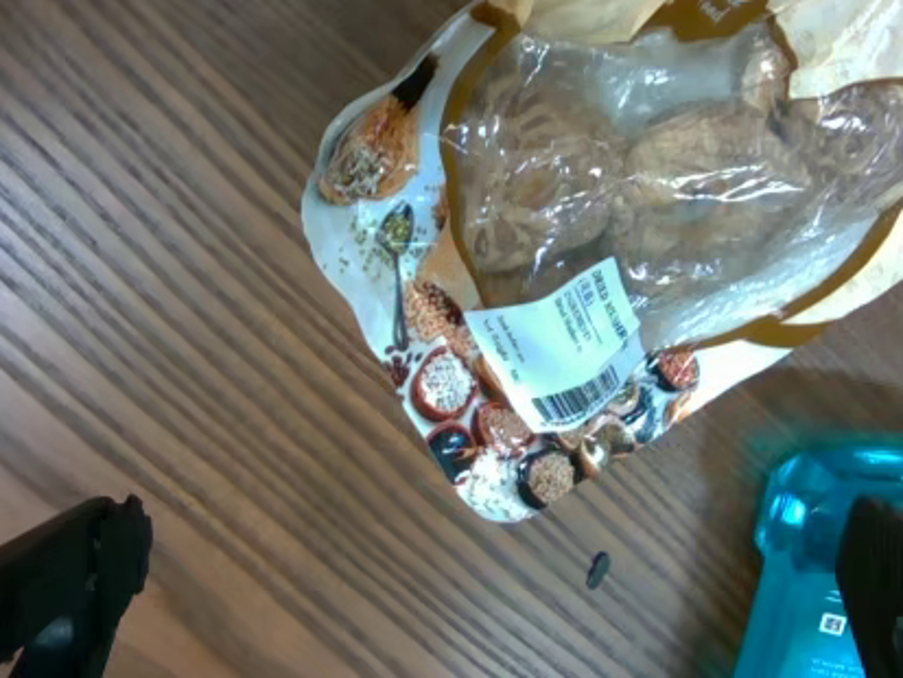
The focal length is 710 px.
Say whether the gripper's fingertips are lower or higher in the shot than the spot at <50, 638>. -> The gripper's fingertips are higher in the shot.
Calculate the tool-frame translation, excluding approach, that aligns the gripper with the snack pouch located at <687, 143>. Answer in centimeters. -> Move the gripper 4.4cm right and 3.2cm up.
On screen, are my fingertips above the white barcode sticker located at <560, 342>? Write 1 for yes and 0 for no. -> 0.
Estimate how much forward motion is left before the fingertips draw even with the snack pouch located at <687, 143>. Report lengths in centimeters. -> 8.2cm along the approach axis.
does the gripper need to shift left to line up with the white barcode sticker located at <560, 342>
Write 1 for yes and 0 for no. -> 0
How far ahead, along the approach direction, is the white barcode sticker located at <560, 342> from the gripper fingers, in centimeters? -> That'd be 7.6cm.
